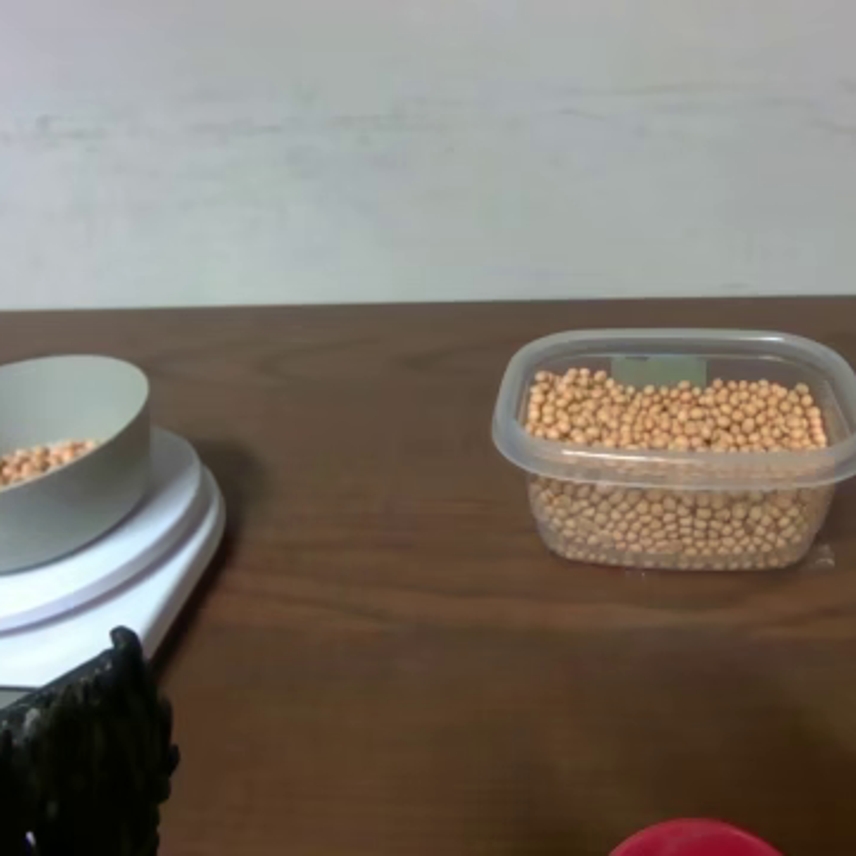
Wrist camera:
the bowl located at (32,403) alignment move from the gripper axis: 9.4 inches to the left, 2.9 inches down
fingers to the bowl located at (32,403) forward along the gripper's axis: 10.6 inches
